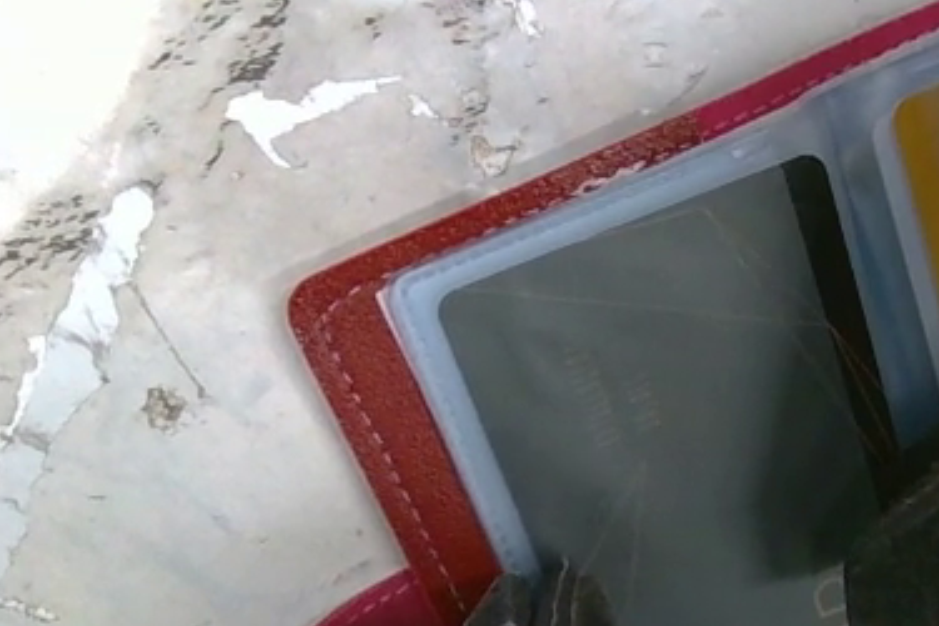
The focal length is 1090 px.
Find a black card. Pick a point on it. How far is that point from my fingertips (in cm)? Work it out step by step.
Where the fingertips would meet: at (548, 598), depth ≈ 14.9 cm
Black card: at (659, 349), depth ≈ 14.8 cm
Forward = object depth − fingertip depth = 14.8 − 14.9 = -0.1 cm
Right of the fingertips ≈ 1.5 cm
Down from the fingertips ≈ -3.4 cm
Distance = √(forward² + right² + down²) = √((-0.1)² + 1.5² + (-3.4)²) = 3.7 cm
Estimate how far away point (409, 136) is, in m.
0.138
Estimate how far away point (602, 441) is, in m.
0.149
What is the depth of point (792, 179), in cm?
14.7
